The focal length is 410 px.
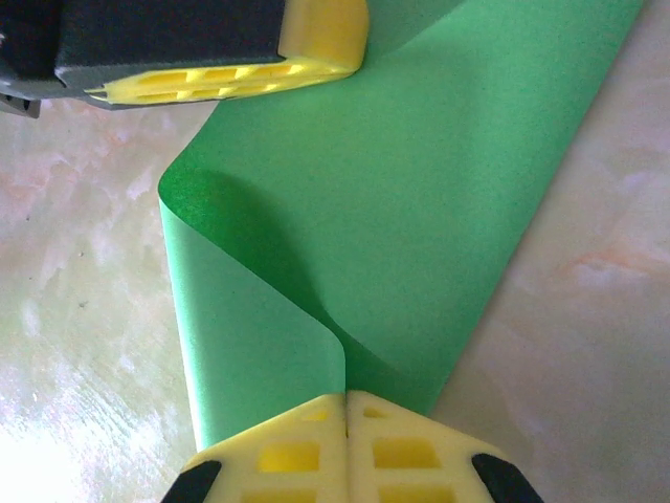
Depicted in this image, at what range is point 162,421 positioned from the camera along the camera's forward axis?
0.422 ft

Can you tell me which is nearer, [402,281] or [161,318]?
[402,281]

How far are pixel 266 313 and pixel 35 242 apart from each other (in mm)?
128

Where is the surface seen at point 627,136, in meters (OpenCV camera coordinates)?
(0.059, -0.023, 0.082)

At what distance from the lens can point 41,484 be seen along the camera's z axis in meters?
0.153

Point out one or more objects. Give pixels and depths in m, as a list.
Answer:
- paper [419, 210]: 0.095 m

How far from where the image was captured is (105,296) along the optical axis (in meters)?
0.148

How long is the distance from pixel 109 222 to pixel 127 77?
0.311ft

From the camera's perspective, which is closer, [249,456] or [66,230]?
[249,456]

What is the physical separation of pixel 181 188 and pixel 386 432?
9.2cm

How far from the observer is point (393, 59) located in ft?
0.332

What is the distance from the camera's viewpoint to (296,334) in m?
0.105

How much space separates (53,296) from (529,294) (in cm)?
17.2

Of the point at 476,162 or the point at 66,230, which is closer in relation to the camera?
the point at 476,162

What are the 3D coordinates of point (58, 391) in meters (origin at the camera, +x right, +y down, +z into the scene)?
(-0.107, 0.053, 0.154)

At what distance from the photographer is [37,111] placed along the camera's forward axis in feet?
0.387

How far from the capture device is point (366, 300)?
0.325ft

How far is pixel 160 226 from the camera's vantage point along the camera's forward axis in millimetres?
138
